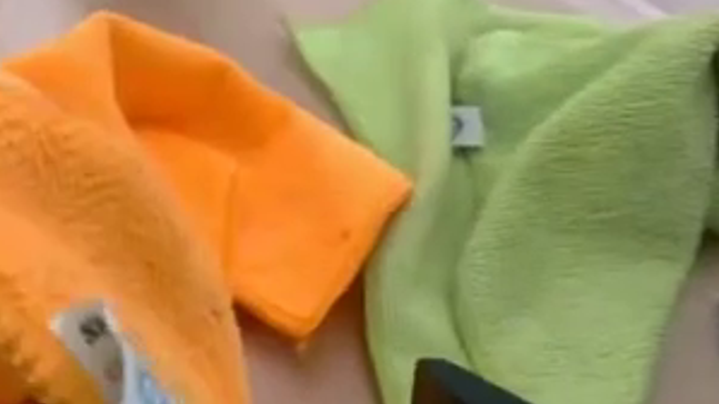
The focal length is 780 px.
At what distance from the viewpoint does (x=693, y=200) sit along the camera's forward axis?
0.29 meters

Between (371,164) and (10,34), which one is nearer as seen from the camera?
(371,164)

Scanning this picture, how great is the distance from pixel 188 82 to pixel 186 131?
0.74 inches

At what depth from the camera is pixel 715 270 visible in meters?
0.31

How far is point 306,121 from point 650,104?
11.7 centimetres

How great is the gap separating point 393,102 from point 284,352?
14.0 cm

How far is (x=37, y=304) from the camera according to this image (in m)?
0.07

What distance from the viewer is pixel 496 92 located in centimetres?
33.5

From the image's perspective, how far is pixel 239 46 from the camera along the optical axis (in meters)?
0.38

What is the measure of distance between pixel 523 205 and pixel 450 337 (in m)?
0.06

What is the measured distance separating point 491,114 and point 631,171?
6.8 centimetres

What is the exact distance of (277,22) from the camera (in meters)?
0.41

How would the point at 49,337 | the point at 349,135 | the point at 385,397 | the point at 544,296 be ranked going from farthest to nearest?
the point at 349,135, the point at 544,296, the point at 385,397, the point at 49,337

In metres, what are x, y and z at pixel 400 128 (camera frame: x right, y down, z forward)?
(0.015, -0.030, 0.338)

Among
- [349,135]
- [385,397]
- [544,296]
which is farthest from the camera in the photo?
[349,135]

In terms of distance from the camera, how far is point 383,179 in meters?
0.29

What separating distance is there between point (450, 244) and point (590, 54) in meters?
0.09

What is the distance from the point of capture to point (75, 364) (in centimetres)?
7.1

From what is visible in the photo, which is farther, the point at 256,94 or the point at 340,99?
the point at 340,99

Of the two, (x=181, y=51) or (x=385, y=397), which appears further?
(x=181, y=51)

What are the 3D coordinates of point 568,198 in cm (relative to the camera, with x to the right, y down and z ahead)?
(7.0, -0.1, 28.8)

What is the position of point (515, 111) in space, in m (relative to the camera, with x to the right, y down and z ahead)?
(0.059, -0.035, 0.326)

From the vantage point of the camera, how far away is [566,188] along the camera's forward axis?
288mm
